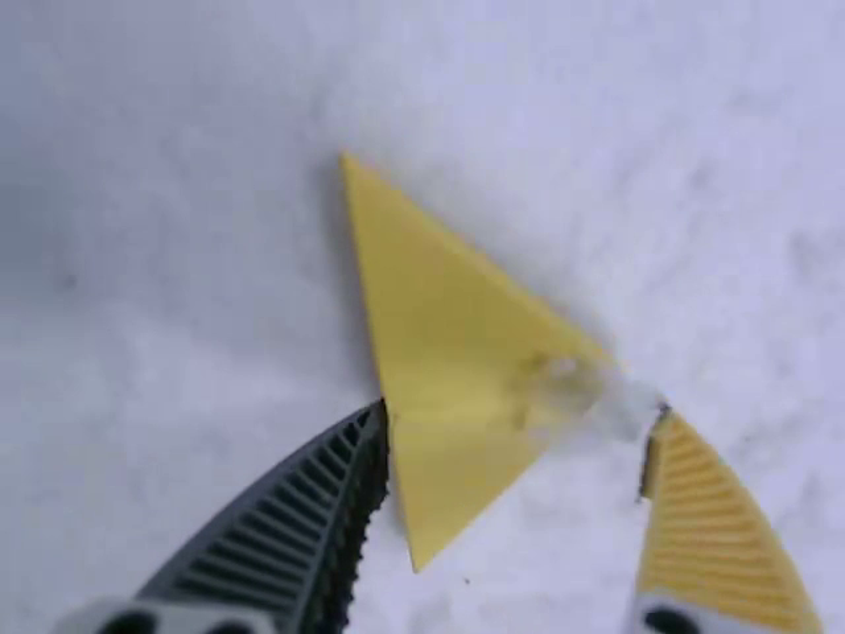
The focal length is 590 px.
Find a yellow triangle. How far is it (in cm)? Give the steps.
Position in the image: (462, 337)
Edges: (377, 363), (577, 329)
Size in the image = sqrt((577 - 377)^2 + (363 - 329)^2) = 203 px
Physical size ≈ 4.2 cm
Depth = focal length * physical size / size in the image = 590 * 4.2 / 203 = 12.2 cm
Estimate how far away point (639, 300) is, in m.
0.123
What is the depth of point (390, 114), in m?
0.109
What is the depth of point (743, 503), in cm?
9.9
